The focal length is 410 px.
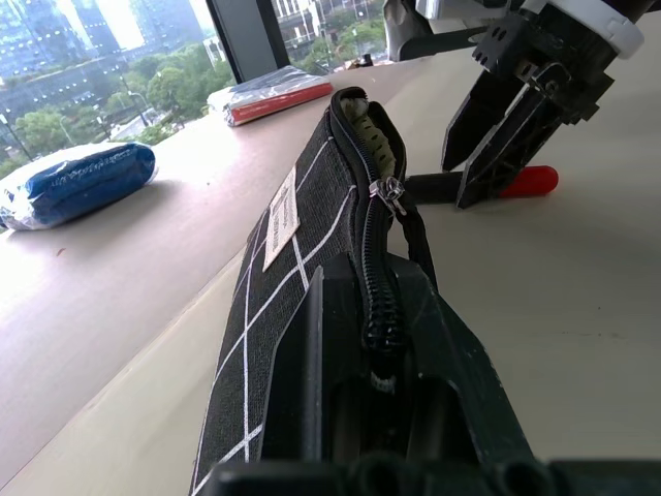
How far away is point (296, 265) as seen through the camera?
0.458 ft

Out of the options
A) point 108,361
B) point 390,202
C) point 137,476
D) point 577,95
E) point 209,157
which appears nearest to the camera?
point 390,202

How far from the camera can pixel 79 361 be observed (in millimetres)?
234

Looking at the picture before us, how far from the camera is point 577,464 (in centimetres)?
5.1

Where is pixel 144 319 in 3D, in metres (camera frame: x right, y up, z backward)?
(-0.114, -0.043, -0.251)

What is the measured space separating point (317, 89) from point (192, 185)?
265mm

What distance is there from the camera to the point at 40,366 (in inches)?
9.44

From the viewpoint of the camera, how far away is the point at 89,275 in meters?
0.323

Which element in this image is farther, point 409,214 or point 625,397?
point 625,397

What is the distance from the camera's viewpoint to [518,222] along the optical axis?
22.5 cm

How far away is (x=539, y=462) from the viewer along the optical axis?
50 mm

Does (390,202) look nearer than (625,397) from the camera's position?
Yes

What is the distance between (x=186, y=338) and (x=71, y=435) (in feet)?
0.219

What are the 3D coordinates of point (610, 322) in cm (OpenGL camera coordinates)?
(11.1, -2.8, -15.9)

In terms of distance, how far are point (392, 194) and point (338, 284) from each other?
40 millimetres

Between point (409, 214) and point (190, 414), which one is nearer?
point (409, 214)

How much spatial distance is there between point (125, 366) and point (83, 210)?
0.286m

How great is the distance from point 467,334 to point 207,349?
0.565ft

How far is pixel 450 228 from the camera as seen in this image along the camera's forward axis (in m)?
0.238

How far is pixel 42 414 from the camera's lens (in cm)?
20.6

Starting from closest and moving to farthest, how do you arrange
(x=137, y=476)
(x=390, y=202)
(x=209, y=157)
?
1. (x=390, y=202)
2. (x=137, y=476)
3. (x=209, y=157)

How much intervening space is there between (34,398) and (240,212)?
188 millimetres

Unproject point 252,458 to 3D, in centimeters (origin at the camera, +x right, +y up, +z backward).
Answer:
(-2.0, -5.5, -10.7)
